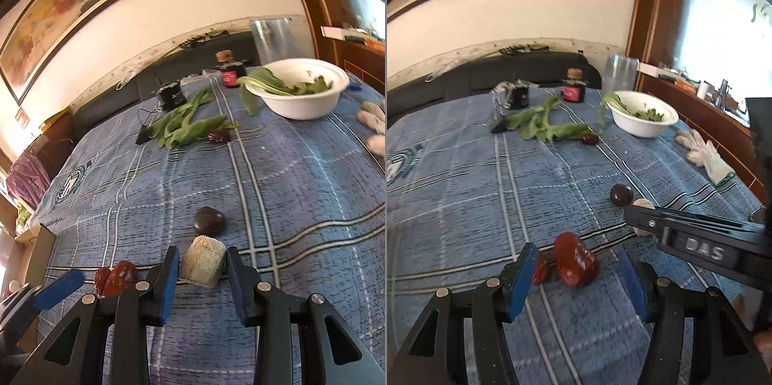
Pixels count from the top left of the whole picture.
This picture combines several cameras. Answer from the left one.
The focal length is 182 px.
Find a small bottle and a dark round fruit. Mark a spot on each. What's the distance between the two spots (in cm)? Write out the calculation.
Small bottle: pixel (229, 70), depth ~ 31.1 cm
Dark round fruit: pixel (209, 221), depth ~ 14.3 cm
Gap in the image plane ~ 30.6 cm
Depth gap = 31.1 - 14.3 = 16.8 cm
Distance = sqrt(gap in the image plane**2 + depth gap**2) = sqrt(30.6**2 + 16.8**2) = 34.9 cm
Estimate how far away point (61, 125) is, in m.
1.252
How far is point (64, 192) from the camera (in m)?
0.348
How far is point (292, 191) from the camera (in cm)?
14.1
